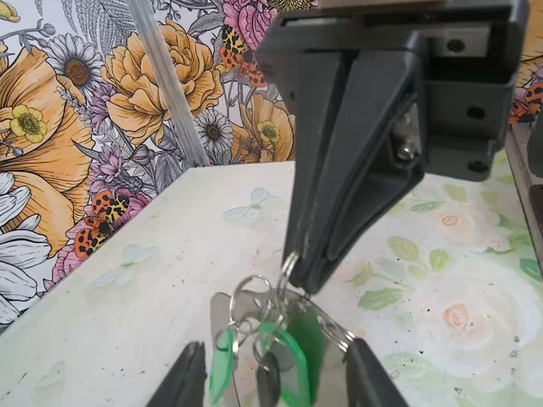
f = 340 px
Query: Should the hand be moved left or right to match up with the green key tag located at (216, 392)?
A: left
B: right
Result: A
Query: How far ahead of the fingertips, along the approach axis, is the green key tag located at (216, 392)?
A: 2 cm
B: 7 cm
C: 4 cm
D: 13 cm
Result: A
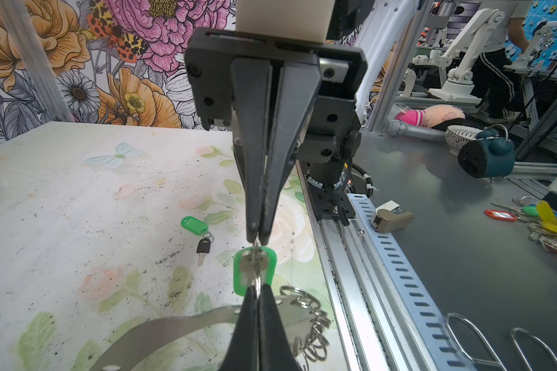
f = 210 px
Query: Should the hand be moved left or right to match up with the green tag located at (191, 223)?
A: left
B: right
Result: A
Query: How far ahead of the fingertips, along the approach axis, is the small dark key located at (203, 247)?
A: 35 cm
B: 17 cm
Result: B
